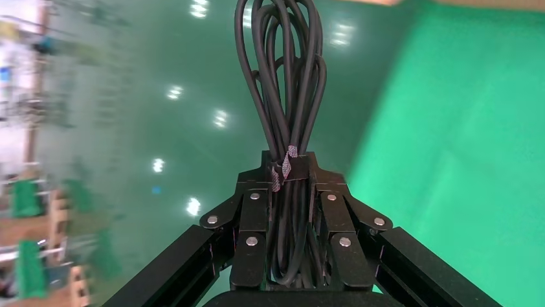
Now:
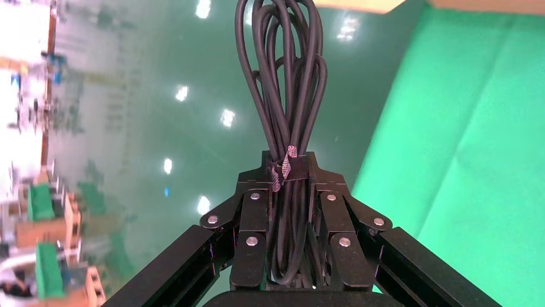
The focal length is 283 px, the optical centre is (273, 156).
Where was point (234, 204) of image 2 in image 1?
on the gripper
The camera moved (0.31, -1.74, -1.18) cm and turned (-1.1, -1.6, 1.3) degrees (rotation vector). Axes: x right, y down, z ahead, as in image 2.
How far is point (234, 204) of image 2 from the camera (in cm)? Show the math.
In image 1: it moves with the camera, so can't triangulate
Depth by eye ≈ 12.0 cm
